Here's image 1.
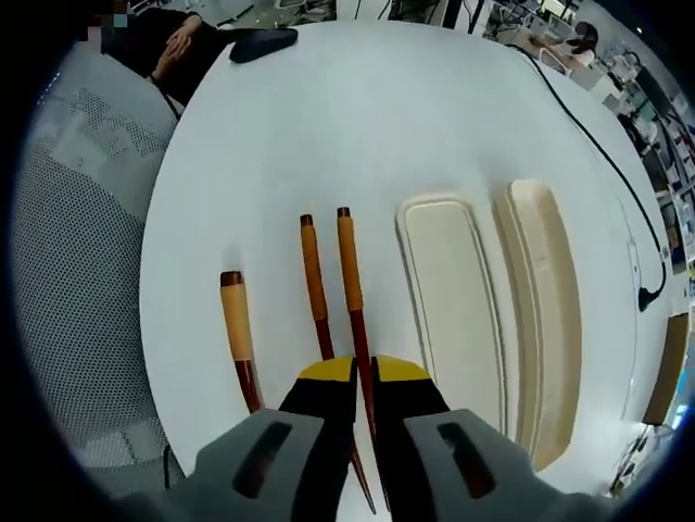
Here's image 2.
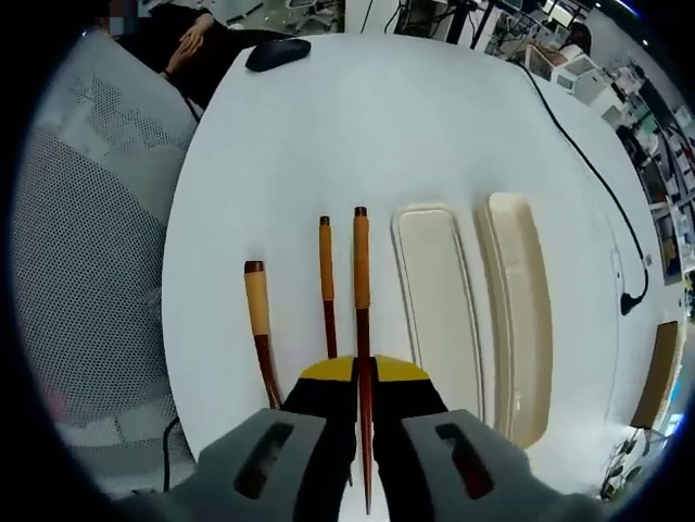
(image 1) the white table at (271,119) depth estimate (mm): 166
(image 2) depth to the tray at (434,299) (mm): 164
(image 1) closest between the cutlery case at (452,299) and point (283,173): cutlery case at (452,299)
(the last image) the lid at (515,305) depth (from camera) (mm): 153
